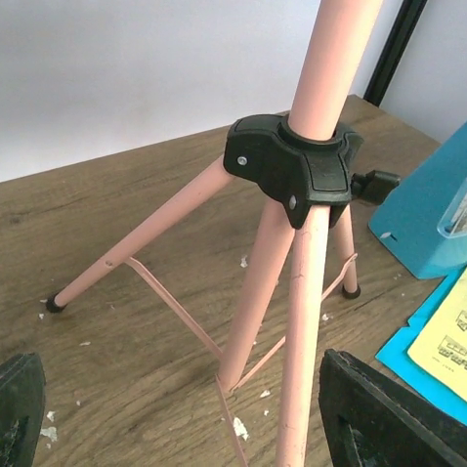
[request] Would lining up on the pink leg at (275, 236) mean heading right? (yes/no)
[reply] yes
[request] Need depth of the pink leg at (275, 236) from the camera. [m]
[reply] The pink leg at (275, 236) lies at roughly 0.198 m from the camera.
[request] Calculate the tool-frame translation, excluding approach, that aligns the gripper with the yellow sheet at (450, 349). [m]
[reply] The in-plane displacement from the gripper axis to the yellow sheet at (450, 349) amounts to 0.284 m to the right and 0.204 m down.
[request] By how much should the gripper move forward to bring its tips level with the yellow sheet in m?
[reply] For the fingertips to be even with the yellow sheet, the arm must advance 0.239 m.
